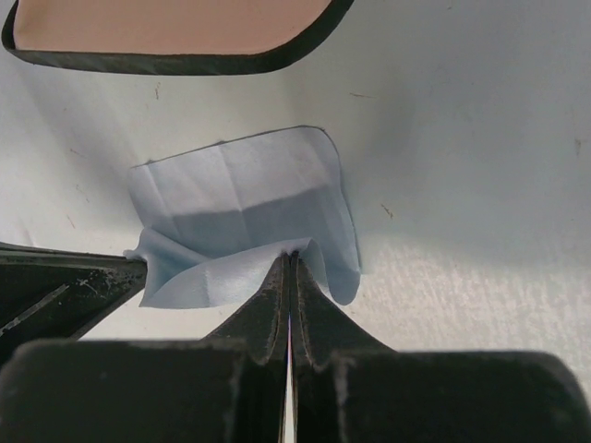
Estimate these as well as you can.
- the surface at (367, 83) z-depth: 12.9 centimetres
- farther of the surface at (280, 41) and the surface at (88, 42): the surface at (88, 42)
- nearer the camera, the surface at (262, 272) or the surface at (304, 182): the surface at (304, 182)
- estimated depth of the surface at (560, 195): 11.1 centimetres
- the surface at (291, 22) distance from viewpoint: 9.5 centimetres
